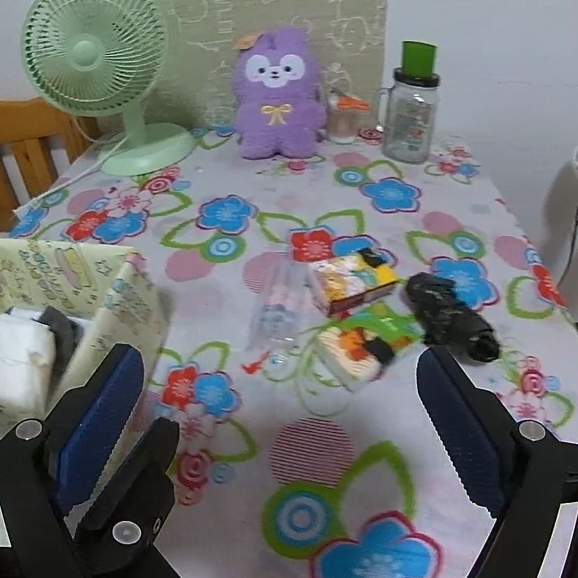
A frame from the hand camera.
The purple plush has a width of 12.3 cm.
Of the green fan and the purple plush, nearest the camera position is the green fan.
